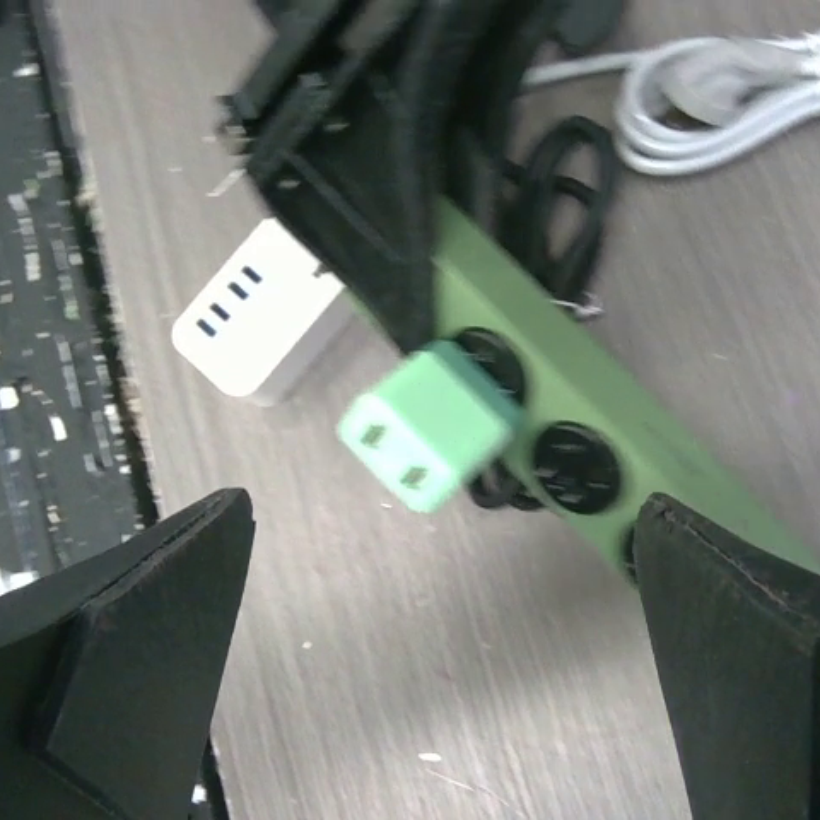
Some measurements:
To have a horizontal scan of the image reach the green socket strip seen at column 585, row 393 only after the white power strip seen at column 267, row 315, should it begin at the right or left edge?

left

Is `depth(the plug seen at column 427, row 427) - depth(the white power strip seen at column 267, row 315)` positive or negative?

negative

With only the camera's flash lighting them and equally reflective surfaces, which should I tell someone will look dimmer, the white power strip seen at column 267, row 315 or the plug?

the white power strip

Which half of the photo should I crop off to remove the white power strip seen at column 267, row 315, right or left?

left

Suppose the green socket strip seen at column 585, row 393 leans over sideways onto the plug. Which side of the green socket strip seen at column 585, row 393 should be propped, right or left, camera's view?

left

